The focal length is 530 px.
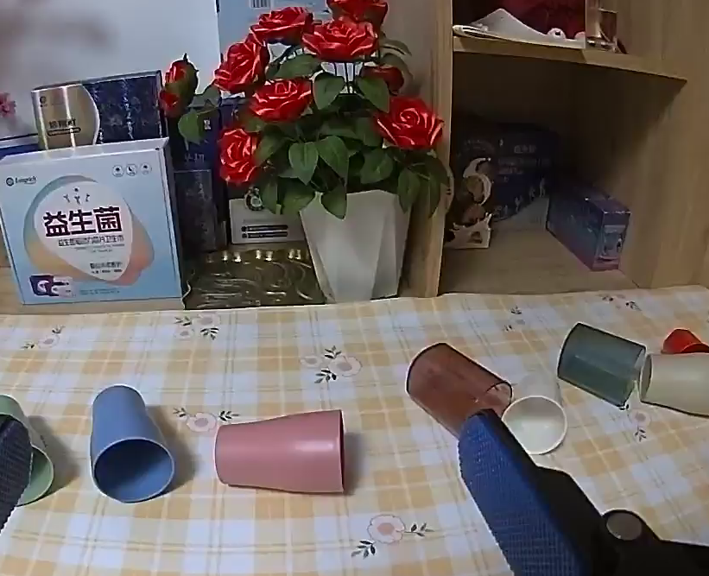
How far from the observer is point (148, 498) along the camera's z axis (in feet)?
1.35

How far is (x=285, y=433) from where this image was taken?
1.379 feet

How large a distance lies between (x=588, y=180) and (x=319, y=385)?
28.28 inches

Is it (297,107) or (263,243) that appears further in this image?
(263,243)

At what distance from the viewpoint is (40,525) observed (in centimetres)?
36.5

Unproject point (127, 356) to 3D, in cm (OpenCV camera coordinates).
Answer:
(-27.0, 8.5, 59.6)

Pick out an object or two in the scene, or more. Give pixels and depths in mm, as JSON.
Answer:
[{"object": "pink cup", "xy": [281, 453], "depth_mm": 411}]

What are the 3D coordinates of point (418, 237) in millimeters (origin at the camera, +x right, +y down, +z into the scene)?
(90, -70, 740)

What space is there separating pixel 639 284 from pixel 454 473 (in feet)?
1.91

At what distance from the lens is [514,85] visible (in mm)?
966

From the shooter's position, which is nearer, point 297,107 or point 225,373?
point 297,107

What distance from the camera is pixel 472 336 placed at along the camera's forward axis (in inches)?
26.38

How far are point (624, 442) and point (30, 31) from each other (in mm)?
1127

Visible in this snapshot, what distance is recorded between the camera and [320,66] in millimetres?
534

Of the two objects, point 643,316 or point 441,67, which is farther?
point 643,316

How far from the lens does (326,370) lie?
1.957ft

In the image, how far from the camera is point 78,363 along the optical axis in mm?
574

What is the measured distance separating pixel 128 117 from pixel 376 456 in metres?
0.61
